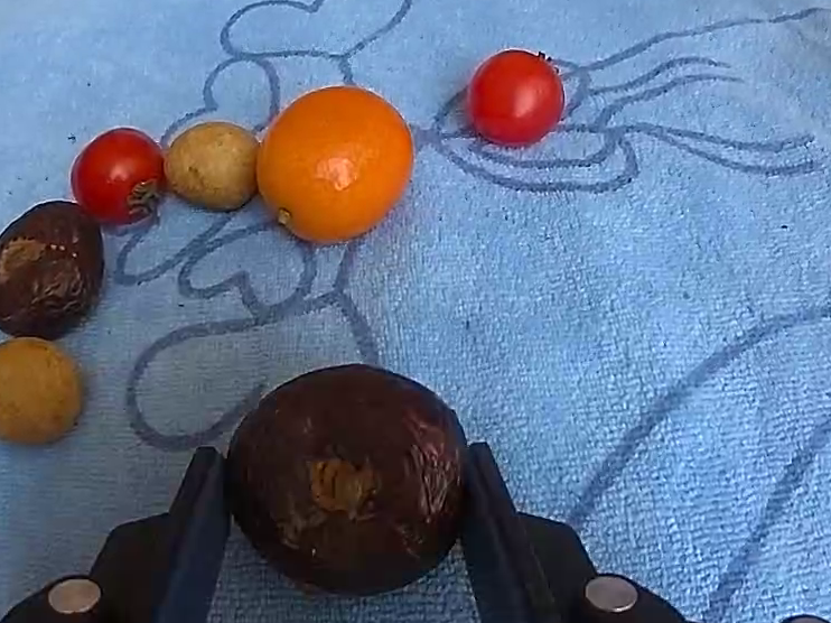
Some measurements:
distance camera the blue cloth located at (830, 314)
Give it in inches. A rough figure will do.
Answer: The blue cloth located at (830, 314) sits about 5 in away.
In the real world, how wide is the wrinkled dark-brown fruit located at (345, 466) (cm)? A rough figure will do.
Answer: roughly 4 cm
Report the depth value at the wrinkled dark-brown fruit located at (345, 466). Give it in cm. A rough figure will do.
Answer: 10 cm from the camera.
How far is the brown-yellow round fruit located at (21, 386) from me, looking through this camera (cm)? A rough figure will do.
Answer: It's about 14 cm away.
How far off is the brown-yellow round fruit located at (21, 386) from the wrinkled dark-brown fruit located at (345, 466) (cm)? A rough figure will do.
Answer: My estimate is 8 cm.
